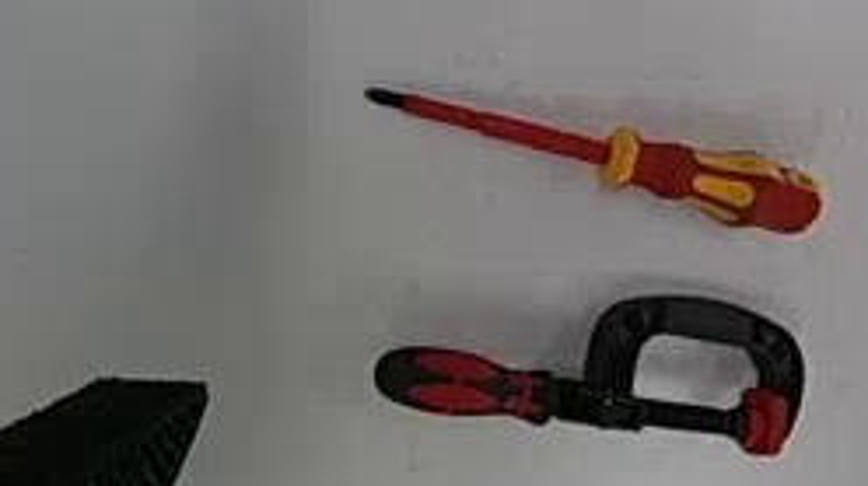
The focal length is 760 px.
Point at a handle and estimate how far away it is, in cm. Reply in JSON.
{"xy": [442, 382], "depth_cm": 29.3}
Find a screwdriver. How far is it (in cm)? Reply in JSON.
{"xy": [750, 190], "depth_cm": 31.4}
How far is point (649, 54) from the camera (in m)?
0.320
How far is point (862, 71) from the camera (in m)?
0.353
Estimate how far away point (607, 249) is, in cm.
33.7
